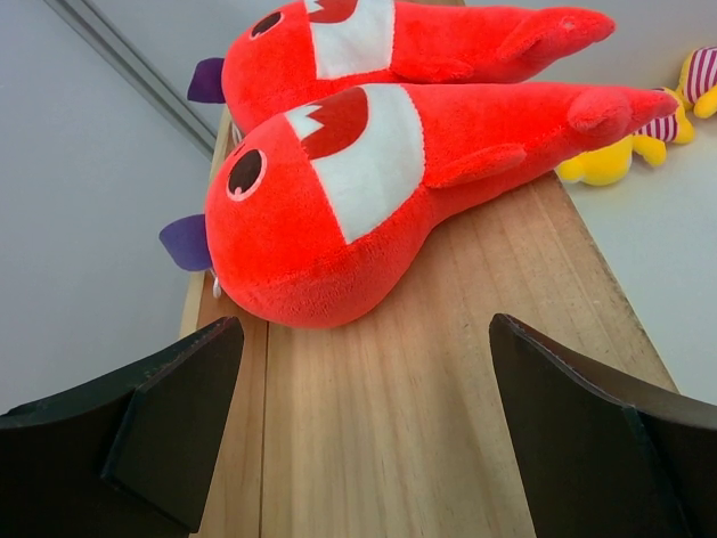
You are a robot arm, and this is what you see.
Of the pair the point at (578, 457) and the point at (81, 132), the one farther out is the point at (81, 132).
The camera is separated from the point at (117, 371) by 3.9 in.
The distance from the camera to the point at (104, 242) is 18.3 in.
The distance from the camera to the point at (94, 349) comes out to 16.0 in.
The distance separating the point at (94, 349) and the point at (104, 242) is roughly 4.7 in.
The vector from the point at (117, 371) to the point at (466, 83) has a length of 8.8 in.
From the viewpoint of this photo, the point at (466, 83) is 9.7 in away.
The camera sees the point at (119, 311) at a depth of 17.6 in.
